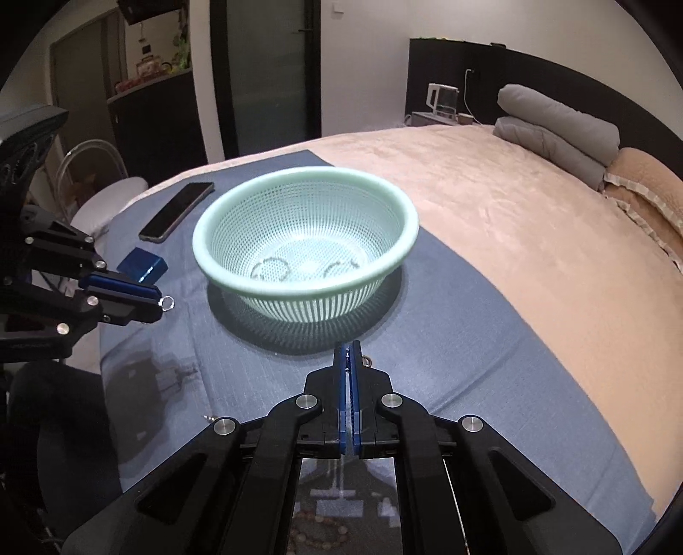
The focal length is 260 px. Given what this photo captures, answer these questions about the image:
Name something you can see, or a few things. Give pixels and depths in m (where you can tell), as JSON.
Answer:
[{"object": "blue box", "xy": [141, 265], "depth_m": 0.277}, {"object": "phone", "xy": [177, 211], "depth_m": 0.379}, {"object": "mint-green mesh basket", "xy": [307, 172]}]

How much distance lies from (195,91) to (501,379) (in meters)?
1.72

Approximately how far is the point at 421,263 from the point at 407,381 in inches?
5.60

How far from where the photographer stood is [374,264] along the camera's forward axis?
0.578 feet

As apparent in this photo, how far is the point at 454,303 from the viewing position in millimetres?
246

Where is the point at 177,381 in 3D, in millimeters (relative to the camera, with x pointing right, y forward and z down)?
(-144, 189, 85)

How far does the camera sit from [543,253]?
1.006 feet

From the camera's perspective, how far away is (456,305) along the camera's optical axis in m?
0.24

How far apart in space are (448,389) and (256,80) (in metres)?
1.72

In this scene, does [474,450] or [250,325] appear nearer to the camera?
[474,450]

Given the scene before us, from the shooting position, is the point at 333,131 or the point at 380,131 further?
the point at 333,131

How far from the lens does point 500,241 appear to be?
0.32 meters

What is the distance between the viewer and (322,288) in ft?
0.54

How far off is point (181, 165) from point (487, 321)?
1692 millimetres

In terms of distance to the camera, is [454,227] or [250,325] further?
[454,227]

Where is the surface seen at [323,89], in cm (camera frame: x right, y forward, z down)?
(-11.4, 140.4, -130.1)

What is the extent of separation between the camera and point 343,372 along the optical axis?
0.10 metres

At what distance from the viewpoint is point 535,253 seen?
306mm
